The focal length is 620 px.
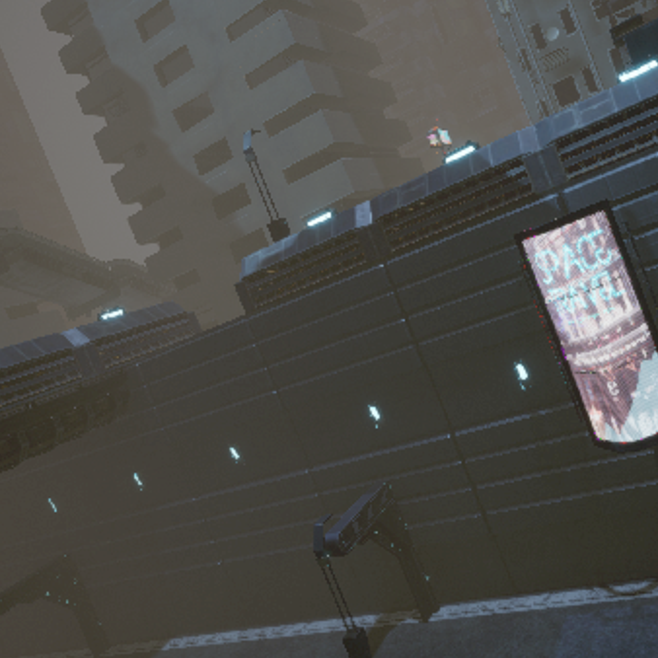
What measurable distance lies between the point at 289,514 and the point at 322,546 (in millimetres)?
6693

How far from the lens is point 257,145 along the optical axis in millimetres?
38092

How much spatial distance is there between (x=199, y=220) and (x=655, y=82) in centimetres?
3145

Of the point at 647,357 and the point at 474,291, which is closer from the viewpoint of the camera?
the point at 647,357

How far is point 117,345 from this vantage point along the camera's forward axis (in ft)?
88.9

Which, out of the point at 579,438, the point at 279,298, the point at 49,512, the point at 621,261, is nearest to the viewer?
the point at 621,261

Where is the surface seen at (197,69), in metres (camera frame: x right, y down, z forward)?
(-7.76, -16.00, 38.86)

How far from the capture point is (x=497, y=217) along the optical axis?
697 inches

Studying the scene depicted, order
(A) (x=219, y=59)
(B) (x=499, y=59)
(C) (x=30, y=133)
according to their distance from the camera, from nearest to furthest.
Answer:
1. (A) (x=219, y=59)
2. (B) (x=499, y=59)
3. (C) (x=30, y=133)

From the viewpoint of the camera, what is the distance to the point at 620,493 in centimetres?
1779

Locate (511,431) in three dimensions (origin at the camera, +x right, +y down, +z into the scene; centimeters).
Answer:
(578, 318, 1909)

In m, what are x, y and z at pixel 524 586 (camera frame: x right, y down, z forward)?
(6.59, 8.52, 20.44)

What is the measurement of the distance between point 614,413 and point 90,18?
41.8 metres

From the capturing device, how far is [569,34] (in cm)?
2780

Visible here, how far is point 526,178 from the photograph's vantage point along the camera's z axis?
1724cm

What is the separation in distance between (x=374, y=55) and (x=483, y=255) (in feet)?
102

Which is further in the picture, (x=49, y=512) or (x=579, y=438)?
(x=49, y=512)

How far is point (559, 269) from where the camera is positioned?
17067mm

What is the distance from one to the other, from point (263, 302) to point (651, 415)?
1355cm

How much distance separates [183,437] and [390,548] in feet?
32.2

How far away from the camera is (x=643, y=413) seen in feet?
56.5

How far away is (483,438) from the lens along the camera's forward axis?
19.6 m

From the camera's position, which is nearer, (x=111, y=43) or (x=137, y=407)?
(x=137, y=407)
